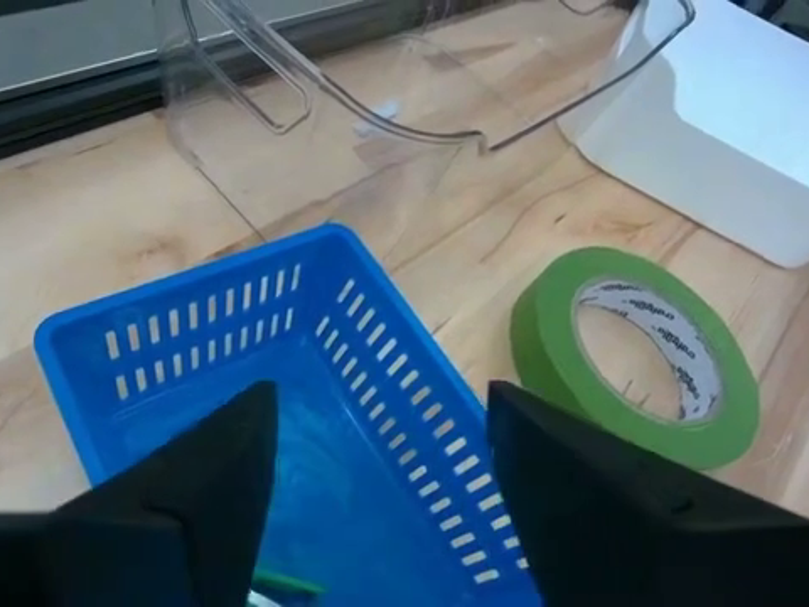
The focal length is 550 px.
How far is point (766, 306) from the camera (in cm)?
34.1
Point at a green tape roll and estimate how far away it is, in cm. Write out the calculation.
Location: (599, 277)
Edge pixels: (522, 294), (757, 409)
Span in the image = sqrt((757 - 522)**2 + (409 - 294)**2) = 262 px
True span ~ 12.2 cm
Depth = focal length * true span / span in the image = 550 * 12.2 / 262 = 25.6 cm
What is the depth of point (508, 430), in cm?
9.4
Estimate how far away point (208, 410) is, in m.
0.207
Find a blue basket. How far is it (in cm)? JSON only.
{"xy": [390, 530], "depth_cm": 20.2}
